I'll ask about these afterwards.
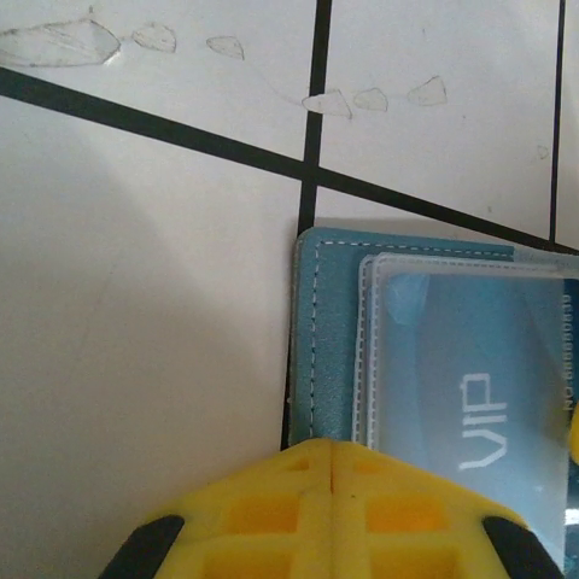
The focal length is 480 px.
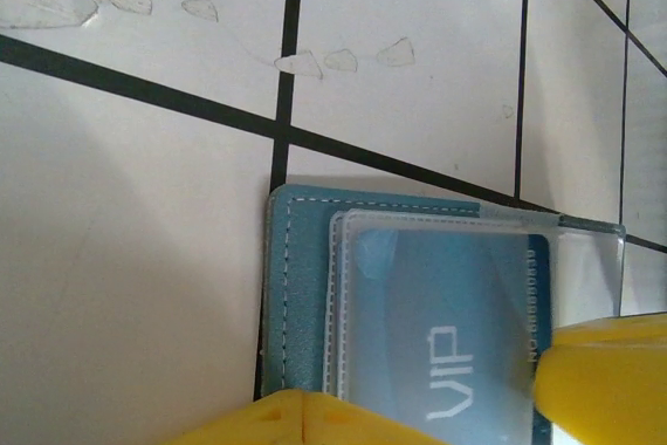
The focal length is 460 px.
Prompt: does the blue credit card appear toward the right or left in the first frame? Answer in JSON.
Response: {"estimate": "right"}

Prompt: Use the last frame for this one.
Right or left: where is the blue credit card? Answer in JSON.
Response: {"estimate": "right"}

